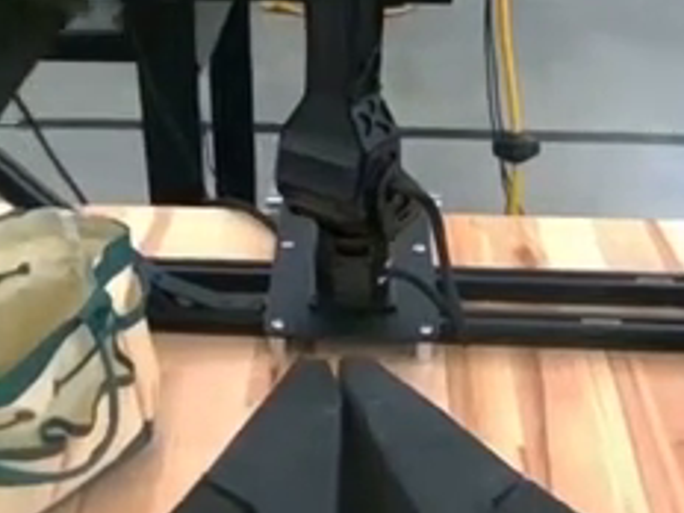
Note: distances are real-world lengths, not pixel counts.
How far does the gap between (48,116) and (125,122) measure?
259mm

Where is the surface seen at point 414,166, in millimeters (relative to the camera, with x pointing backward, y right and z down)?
(-2816, 200, -263)

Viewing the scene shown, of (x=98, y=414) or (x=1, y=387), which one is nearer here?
(x=1, y=387)

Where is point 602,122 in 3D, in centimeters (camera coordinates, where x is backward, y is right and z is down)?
(-307.9, 80.5, -42.2)

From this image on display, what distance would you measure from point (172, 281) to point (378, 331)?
167 mm

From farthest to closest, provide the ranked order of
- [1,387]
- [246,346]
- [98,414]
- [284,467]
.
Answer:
[246,346] → [98,414] → [1,387] → [284,467]

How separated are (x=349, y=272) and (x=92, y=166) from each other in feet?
7.227

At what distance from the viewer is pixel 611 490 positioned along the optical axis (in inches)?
23.98

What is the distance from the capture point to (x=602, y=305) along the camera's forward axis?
2.472 feet

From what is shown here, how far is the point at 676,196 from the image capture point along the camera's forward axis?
269.6 centimetres

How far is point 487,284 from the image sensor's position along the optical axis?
76.0 cm

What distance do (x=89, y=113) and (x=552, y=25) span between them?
1832 mm

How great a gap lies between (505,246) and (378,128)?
0.221m

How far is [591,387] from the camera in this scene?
0.689m

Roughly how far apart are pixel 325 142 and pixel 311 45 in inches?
2.54

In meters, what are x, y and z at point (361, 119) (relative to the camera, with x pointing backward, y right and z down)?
(-0.629, 0.011, -0.090)

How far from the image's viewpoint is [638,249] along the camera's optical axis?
825 mm

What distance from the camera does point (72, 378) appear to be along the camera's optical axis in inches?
20.08

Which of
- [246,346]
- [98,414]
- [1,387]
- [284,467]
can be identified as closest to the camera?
[284,467]

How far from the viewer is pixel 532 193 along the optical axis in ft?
8.905

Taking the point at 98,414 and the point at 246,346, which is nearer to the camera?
the point at 98,414

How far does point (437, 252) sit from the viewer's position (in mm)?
745
